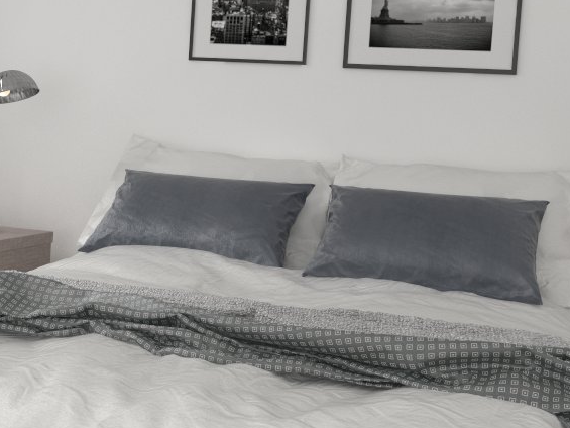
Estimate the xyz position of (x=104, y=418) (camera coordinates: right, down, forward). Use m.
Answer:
(-0.34, 0.39, 1.71)

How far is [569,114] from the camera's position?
3.61 meters

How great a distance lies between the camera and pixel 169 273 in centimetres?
308

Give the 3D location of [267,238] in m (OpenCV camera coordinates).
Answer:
(-0.06, 0.09, 3.29)

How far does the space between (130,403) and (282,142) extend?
2.31 metres

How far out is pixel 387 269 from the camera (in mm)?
3142

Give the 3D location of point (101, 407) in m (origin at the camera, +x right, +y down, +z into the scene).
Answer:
(-0.36, 0.38, 1.75)

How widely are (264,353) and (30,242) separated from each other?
2076 millimetres

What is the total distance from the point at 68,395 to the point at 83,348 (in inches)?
9.6

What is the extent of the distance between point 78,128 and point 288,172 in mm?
1125

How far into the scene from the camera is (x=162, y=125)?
4.07 metres

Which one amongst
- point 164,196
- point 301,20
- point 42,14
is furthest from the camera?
point 42,14

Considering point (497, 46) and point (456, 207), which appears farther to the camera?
point (497, 46)

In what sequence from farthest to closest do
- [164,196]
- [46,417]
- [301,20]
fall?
1. [301,20]
2. [164,196]
3. [46,417]

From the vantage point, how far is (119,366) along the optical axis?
195cm

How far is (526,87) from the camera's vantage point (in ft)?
12.0

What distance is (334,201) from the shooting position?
136 inches

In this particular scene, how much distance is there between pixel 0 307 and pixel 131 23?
218cm

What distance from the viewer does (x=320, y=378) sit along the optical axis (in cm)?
204

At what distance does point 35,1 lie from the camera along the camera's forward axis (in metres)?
4.21

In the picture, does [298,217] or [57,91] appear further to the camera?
[57,91]

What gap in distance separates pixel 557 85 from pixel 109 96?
78.2 inches

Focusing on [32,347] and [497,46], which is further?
[497,46]
